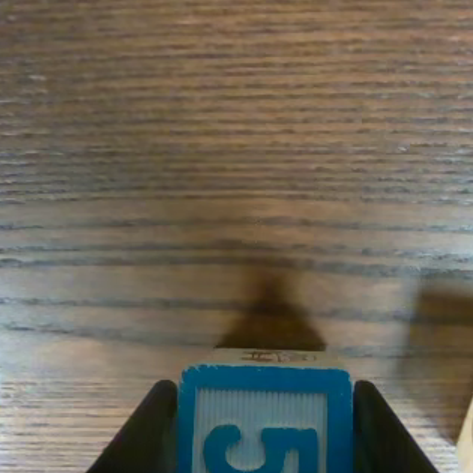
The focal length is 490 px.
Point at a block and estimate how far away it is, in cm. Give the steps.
Position in the image: (263, 421)
Edge pixels: (177, 424), (352, 424)
Apparent size = 352 - 177 = 175 px
Physical size ≈ 3.0 cm
Depth = focal length × physical size / apparent size = 490 × 3.0 / 175 = 8.4 cm
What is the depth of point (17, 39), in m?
0.094
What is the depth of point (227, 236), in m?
0.106
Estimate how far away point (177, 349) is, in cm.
11.4
